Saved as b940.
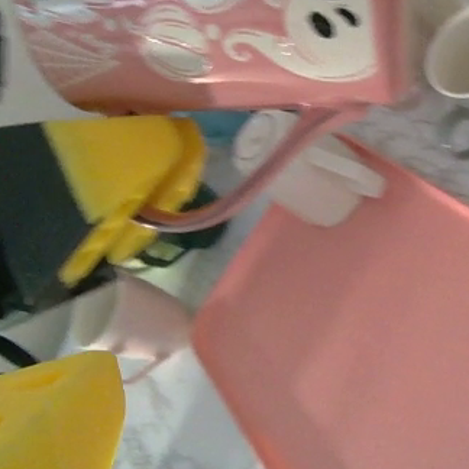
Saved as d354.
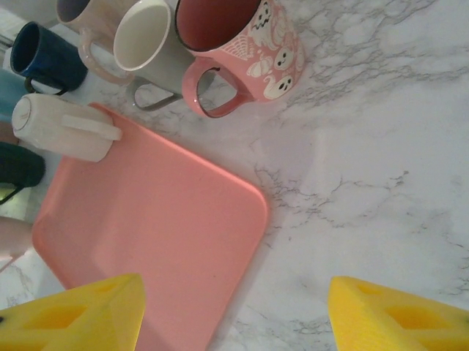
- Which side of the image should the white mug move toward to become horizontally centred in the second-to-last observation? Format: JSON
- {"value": "left"}
